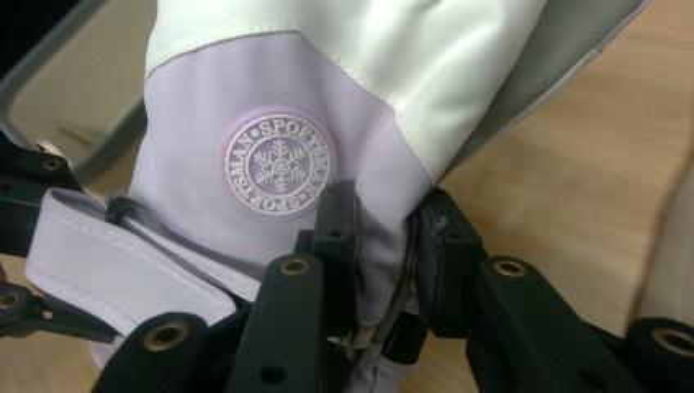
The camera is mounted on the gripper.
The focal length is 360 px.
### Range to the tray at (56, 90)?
Around 32.6 centimeters

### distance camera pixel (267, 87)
Around 7.8 centimeters

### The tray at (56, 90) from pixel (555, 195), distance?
Around 41.6 centimeters

